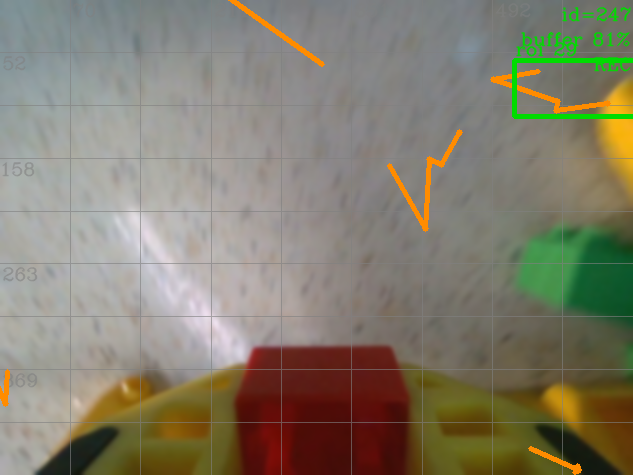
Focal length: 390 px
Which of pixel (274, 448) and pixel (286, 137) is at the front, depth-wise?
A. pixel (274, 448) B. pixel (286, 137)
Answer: A.
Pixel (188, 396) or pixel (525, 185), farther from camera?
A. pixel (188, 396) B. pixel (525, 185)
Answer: B.
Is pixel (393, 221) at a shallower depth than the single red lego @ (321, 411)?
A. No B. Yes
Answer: A.
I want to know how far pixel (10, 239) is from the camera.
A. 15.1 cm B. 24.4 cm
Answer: A.
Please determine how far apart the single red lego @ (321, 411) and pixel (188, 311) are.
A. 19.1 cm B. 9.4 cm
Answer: B.
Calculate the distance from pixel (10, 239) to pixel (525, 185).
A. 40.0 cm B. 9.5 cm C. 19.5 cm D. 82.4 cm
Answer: C.
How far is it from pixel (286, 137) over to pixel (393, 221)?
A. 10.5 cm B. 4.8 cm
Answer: B.
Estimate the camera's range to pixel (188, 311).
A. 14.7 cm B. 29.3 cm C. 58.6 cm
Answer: A.
